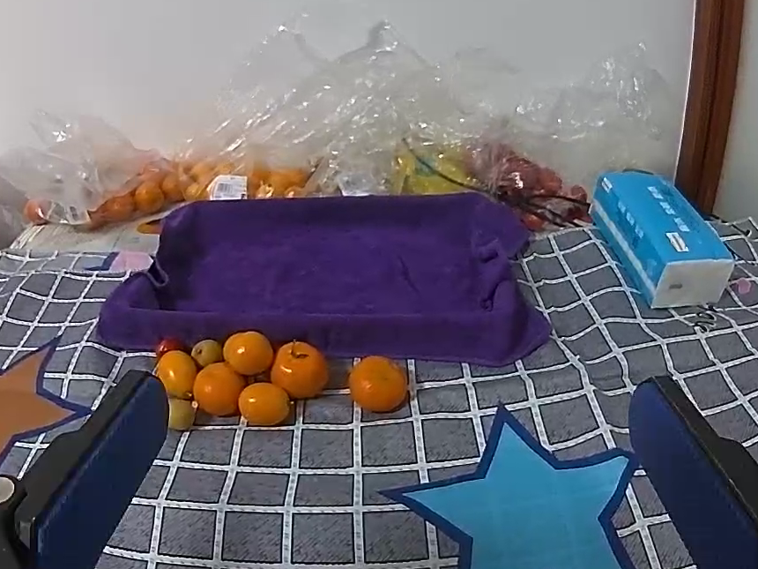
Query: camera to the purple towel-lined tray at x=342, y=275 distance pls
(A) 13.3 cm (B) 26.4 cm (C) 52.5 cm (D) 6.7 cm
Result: (C) 52.5 cm
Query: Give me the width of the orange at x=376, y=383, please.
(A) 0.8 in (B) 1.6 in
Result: (B) 1.6 in
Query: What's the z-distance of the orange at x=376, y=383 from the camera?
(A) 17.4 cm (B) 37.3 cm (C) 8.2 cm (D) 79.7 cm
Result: (B) 37.3 cm
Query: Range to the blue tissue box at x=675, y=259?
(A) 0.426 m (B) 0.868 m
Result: (A) 0.426 m
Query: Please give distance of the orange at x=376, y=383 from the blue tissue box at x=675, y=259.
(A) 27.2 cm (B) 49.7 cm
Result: (A) 27.2 cm
